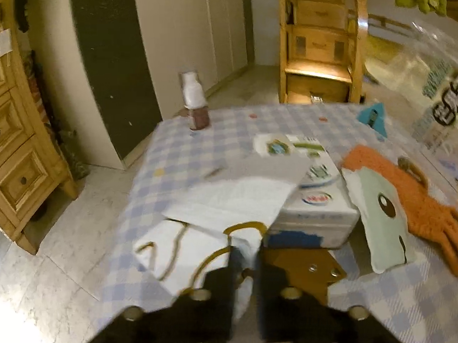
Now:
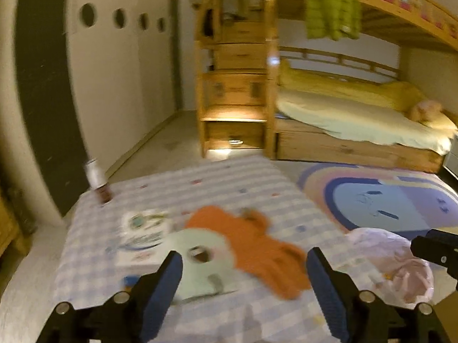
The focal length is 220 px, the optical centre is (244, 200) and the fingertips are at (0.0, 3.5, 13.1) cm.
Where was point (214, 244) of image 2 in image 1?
[392, 195]
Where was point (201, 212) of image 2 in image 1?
[358, 152]
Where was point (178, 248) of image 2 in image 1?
[368, 193]
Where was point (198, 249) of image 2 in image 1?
[383, 198]
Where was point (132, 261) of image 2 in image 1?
[299, 204]
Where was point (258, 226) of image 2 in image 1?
[420, 181]
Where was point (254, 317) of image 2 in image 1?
[434, 297]
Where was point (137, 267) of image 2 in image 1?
[312, 215]
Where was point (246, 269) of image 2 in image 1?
[419, 234]
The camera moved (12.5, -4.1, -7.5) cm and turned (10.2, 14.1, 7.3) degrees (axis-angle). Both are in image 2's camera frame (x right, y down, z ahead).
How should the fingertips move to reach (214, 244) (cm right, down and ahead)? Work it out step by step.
In image 1: (392, 195)
Lens distortion: too large to triangulate
Estimated depth: about 26.5 cm
Right of the camera = (x - centre x) * depth / focal length = (214 - 244) * 26.5 / 220 = -3.6 cm
Down from the camera = (y - centre y) * depth / focal length = (244 - 200) * 26.5 / 220 = 5.3 cm
Offset = (right, down, depth) - fingertips = (-3.6, 5.3, 26.5) - (0.0, 3.5, 13.1) = (-3.6, 1.8, 13.4) cm
Would closing now pinch that exact spot? no
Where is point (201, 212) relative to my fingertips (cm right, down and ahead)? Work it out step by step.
In image 1: (358, 152)
Lens distortion: too large to triangulate
Estimated depth: about 31.5 cm
Right of the camera = (x - centre x) * depth / focal length = (201 - 244) * 31.5 / 220 = -6.2 cm
Down from the camera = (y - centre y) * depth / focal length = (212 - 200) * 31.5 / 220 = 1.7 cm
Offset = (right, down, depth) - fingertips = (-6.2, 1.7, 31.5) - (0.0, 3.5, 13.1) = (-6.2, -1.8, 18.4) cm
Would closing now pinch that exact spot? no
